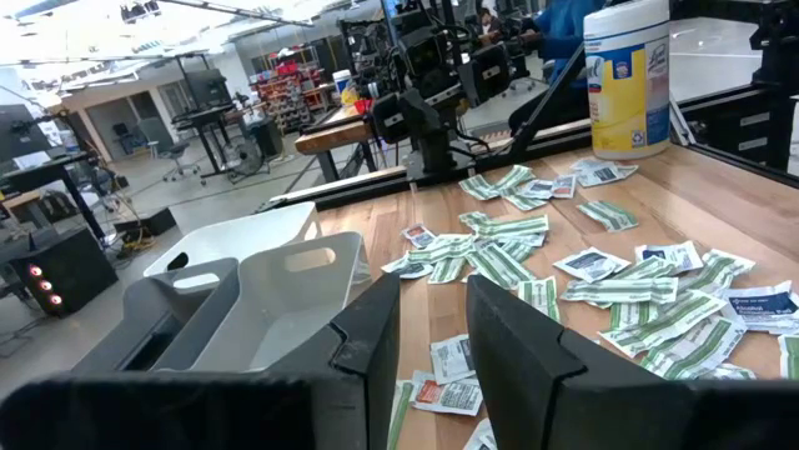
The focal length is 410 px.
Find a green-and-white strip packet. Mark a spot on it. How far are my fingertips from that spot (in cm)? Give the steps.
Where the fingertips would meet: at (440, 301), depth ≈ 11.0 cm
Green-and-white strip packet: at (687, 356), depth ≈ 27.9 cm
Ahead = object depth - fingertip depth = 27.9 - 11.0 = 16.9 cm
Right of the fingertips ≈ 18.8 cm
Down from the fingertips ≈ 6.9 cm
Distance = √(ahead² + right² + down²) = √(16.9² + 18.8² + 6.9²) = 26.2 cm
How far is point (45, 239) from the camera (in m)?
3.038
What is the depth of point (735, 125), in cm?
74.7
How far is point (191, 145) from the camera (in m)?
5.381
